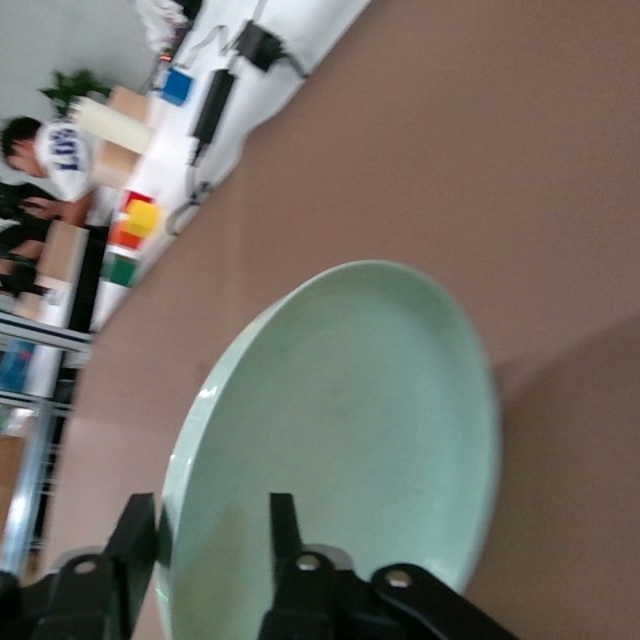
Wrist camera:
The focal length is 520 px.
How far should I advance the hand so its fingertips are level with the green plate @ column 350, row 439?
3.9 centimetres
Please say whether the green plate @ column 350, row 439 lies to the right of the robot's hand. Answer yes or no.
Yes
